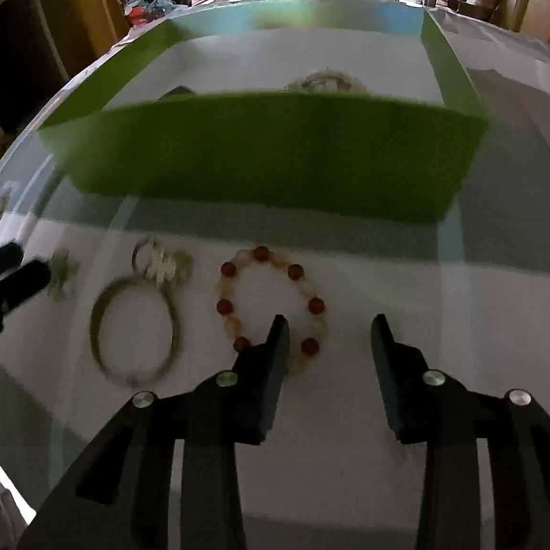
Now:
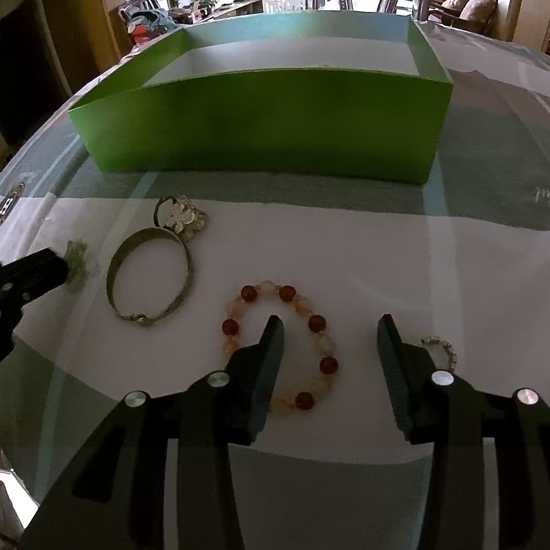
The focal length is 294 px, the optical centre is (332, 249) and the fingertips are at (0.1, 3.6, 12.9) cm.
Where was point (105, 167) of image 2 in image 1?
[84, 189]
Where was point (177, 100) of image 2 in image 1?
[157, 124]
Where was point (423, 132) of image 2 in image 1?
[446, 172]
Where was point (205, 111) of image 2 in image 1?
[189, 137]
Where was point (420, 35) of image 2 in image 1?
[438, 33]
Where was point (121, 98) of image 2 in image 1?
[94, 121]
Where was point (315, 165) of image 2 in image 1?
[315, 200]
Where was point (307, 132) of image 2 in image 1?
[307, 165]
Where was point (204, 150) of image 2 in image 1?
[186, 179]
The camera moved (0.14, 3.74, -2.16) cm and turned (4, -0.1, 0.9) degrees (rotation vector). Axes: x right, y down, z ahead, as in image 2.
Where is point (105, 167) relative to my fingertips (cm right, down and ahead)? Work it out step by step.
Match in image 1: (84, 189)
Lens distortion: too large to triangulate
Depth ≈ 19.3 cm
Right of the camera ≈ -19.8 cm
Down from the camera ≈ -7.2 cm
From the fingertips = (right, down, depth) - fingertips = (-19.8, -7.2, 19.3) - (0.1, 3.6, 12.9) = (-19.9, -10.8, 6.4) cm
Between the fingers? no
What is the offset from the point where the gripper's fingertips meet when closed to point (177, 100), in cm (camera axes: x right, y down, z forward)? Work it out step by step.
Match in image 1: (157, 124)
Lens distortion: too large to triangulate
Depth ≈ 14.1 cm
Right of the camera ≈ -9.2 cm
Down from the camera ≈ -8.9 cm
From the fingertips = (right, down, depth) - fingertips = (-9.2, -8.9, 14.1) - (0.1, 3.6, 12.9) = (-9.3, -12.5, 1.2) cm
Between the fingers? no
